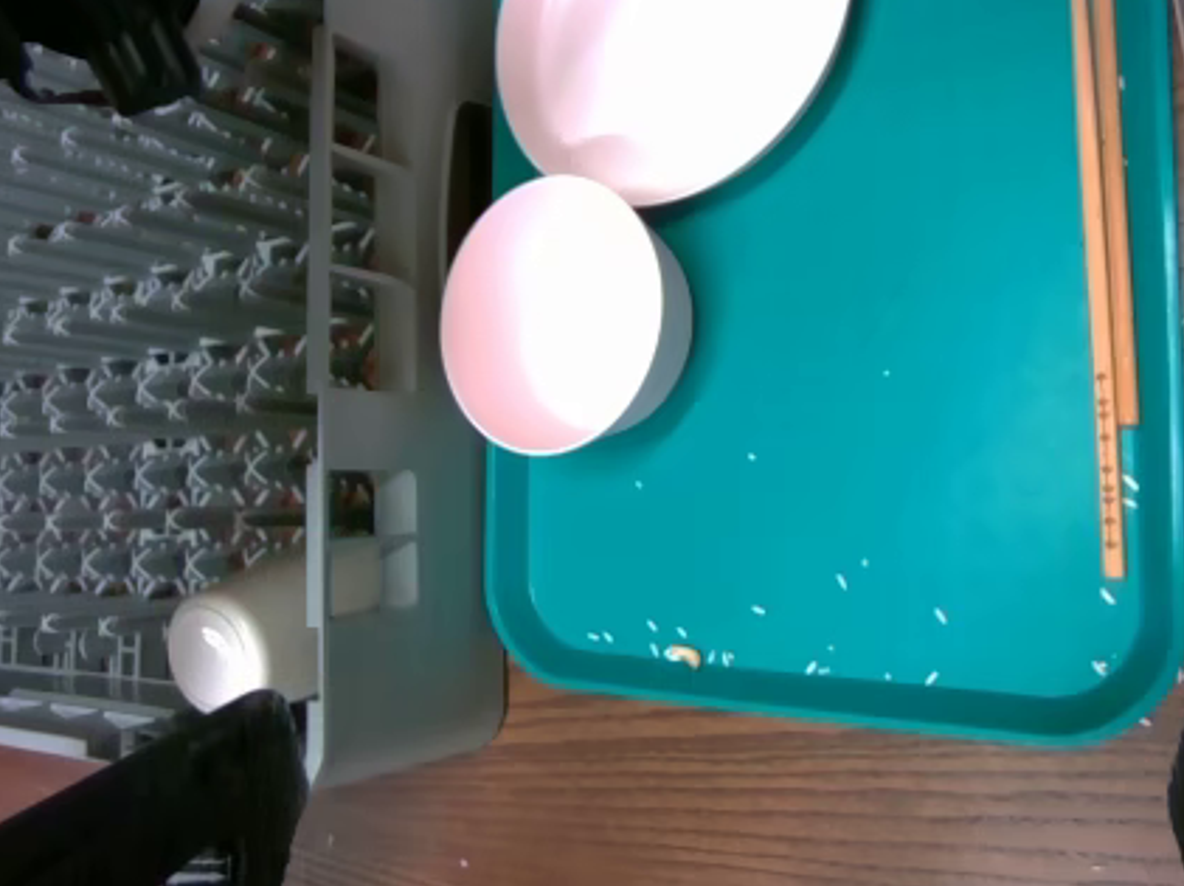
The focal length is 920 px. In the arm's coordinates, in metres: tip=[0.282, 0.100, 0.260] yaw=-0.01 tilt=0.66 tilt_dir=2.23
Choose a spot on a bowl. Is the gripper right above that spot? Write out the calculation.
Bowl: at (566, 291)
Going straight down, the gripper lands at: (1052, 552)
Error right in the picture ≈ -0.211 m
Error up in the picture ≈ 0.114 m
Picture right, in the arm's axes = (cos(yaw), sin(yaw)) = (cos(-0.01), sin(-0.01)) = (1.000, -0.010)
Picture up, in the arm's axes = (-sin(yaw), cos(yaw)) = (0.010, 1.000)
Move = error right · picture right + error up · picture up = -0.211 · (1.000, -0.010) + 0.114 · (0.010, 1.000) = (-0.210, 0.116) m
Goal = tip + move = (0.282, 0.100) + (-0.210, 0.116) = (0.072, 0.216) m
Length of the move = √((-0.210)² + 0.116²) = 0.240 m
Lined up (within 0.02 m)? 0.240 ≥ 0.02, so no
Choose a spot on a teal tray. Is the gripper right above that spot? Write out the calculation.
Teal tray: at (847, 493)
Going straight down, the gripper lands at: (1052, 552)
Error right in the picture ≈ -0.078 m
Error up in the picture ≈ 0.021 m
Picture right, in the arm's axes = (cos(yaw), sin(yaw)) = (cos(-0.01), sin(-0.01)) = (1.000, -0.010)
Picture up, in the arm's axes = (-sin(yaw), cos(yaw)) = (0.010, 1.000)
Move = error right · picture right + error up · picture up = -0.078 · (1.000, -0.010) + 0.021 · (0.010, 1.000) = (-0.078, 0.022) m
Goal = tip + move = (0.282, 0.100) + (-0.078, 0.022) = (0.204, 0.122) m
Length of the move = √((-0.078)² + 0.022²) = 0.081 m
Lined up (within 0.02 m)? 0.081 ≥ 0.02, so no
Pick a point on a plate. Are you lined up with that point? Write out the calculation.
Plate: at (673, 4)
Going straight down, the gripper lands at: (1052, 552)
Error right in the picture ≈ -0.161 m
Error up in the picture ≈ 0.246 m
Picture right, in the arm's axes = (cos(yaw), sin(yaw)) = (cos(-0.01), sin(-0.01)) = (1.000, -0.010)
Picture up, in the arm's axes = (-sin(yaw), cos(yaw)) = (0.010, 1.000)
Move = error right · picture right + error up · picture up = -0.161 · (1.000, -0.010) + 0.246 · (0.010, 1.000) = (-0.159, 0.248) m
Goal = tip + move = (0.282, 0.100) + (-0.159, 0.248) = (0.123, 0.348) m
Length of the move = √((-0.159)² + 0.248²) = 0.295 m
Lined up (within 0.02 m)? 0.295 ≥ 0.02, so no
